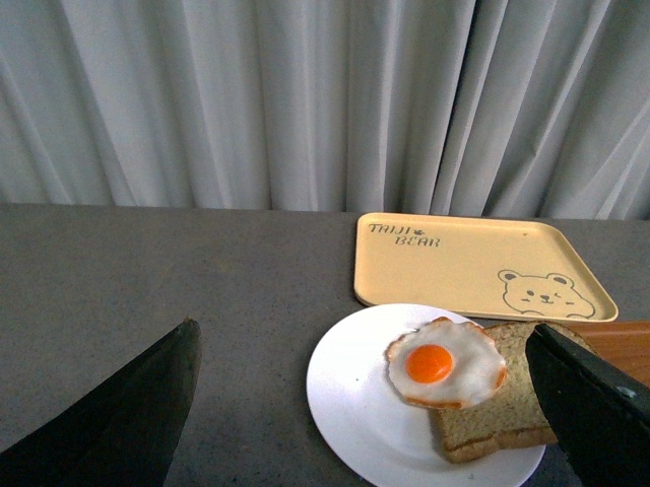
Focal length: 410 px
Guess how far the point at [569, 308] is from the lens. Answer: 486 mm
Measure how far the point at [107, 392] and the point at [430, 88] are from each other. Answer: 591 mm
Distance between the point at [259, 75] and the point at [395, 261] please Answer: 332 mm
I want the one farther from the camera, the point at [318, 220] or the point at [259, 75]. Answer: The point at [318, 220]
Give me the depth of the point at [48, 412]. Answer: 361 mm
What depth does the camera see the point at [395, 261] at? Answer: 566 mm
